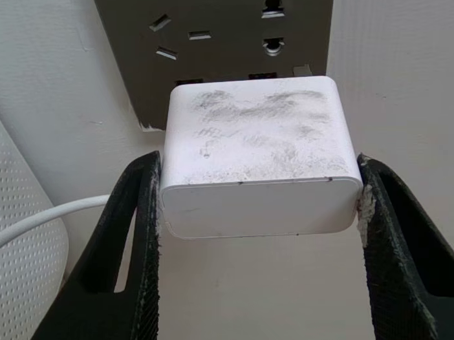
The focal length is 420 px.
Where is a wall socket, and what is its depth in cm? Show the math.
Location: (214, 13)
Opposite edges: (108, 38), (328, 38)
Span in pixels = 328 − 108 = 220 px
Physical span ≈ 7.8 cm
Depth = focal length × physical span ÷ span in pixels = 420 × 7.8 ÷ 220 = 14.9 cm
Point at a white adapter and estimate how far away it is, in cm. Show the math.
Location: (260, 172)
Opposite edges: (163, 161), (353, 153)
Span in pixels = √((353 − 163)² + (161 − 153)²) = 190 px
Physical span ≈ 5.7 cm
Depth = focal length × physical span ÷ span in pixels = 420 × 5.7 ÷ 190 = 12.6 cm
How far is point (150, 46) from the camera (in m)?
0.152
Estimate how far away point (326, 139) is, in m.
0.128
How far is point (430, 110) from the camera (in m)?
0.186
